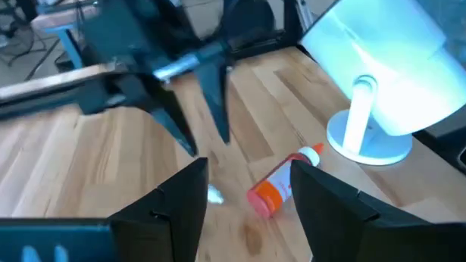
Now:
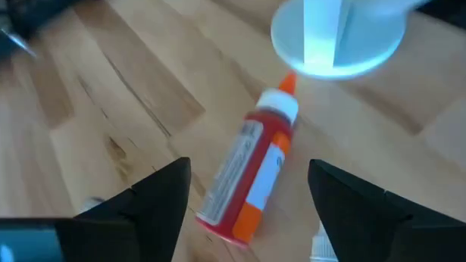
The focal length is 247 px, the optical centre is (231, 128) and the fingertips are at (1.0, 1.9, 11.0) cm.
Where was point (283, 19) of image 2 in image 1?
[336, 120]
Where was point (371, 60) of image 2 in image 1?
[383, 159]
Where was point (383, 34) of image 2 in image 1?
[394, 148]
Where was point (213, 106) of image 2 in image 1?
[280, 153]
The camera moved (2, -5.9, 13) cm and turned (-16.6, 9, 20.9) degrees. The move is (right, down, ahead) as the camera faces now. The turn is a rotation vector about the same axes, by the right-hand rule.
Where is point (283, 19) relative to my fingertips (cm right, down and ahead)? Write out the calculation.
Match in image 1: (336, 120)
Lens distortion: small
With the camera's turn undone = (336, 120) rotated by (16.6, -9, -20.9) degrees = (276, 18)
Disparity in x = 276 - 283 = -7 px, too small to triangulate
Depth by eye ≈ 22.1 cm
Right of the camera ≈ 4.6 cm
Down from the camera ≈ -9.9 cm
From the fingertips = (right, down, depth) - fingertips = (4.6, -9.9, 22.1) - (1.0, 1.9, 11.0) = (3.6, -11.8, 11.1) cm
If I closed now, would that point be between the fingertips? no
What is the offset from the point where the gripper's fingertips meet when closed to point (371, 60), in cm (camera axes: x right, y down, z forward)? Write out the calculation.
Match in image 1: (383, 159)
Lens distortion: small
With the camera's turn undone = (383, 159) rotated by (16.6, -9, -20.9) degrees = (327, 41)
Disparity in x = 327 - 371 = -44 px
Pixels from centre = 327 - 231 = 96 px
Depth = (focal length · move right - pixels from centre · move ahead) / disparity = (247 · 2 - 96 · 13) / (-44) = (494 - 1248) / (-44) = -754 / (-44) = 17.1 cm
Right of the camera ≈ 9.8 cm
Down from the camera ≈ -4.8 cm
From the fingertips = (right, down, depth) - fingertips = (9.8, -4.8, 17.1) - (1.0, 1.9, 11.0) = (8.8, -6.7, 6.1) cm
If I closed now, would that point be between the fingertips? no
